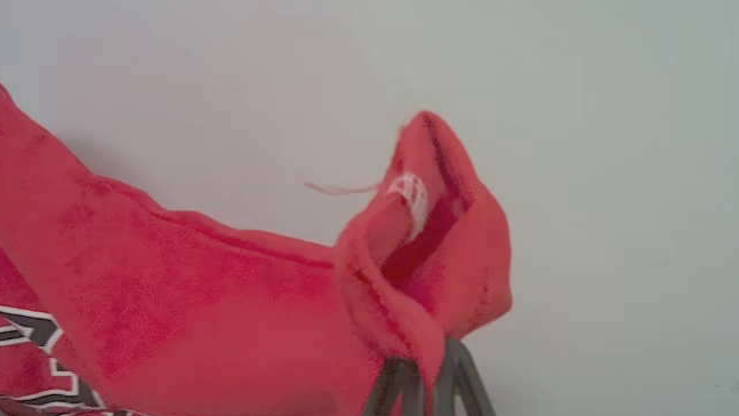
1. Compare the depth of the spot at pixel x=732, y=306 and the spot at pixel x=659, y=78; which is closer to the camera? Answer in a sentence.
That's the spot at pixel x=659, y=78.
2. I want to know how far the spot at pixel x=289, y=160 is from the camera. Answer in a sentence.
I'd say 275 millimetres.
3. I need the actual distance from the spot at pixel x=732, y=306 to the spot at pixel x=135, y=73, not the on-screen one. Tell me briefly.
299 millimetres or so.
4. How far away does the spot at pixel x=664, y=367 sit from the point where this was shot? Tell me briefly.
Approximately 277 millimetres.
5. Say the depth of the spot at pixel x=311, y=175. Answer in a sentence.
The spot at pixel x=311, y=175 sits about 276 millimetres away.
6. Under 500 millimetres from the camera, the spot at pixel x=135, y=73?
yep
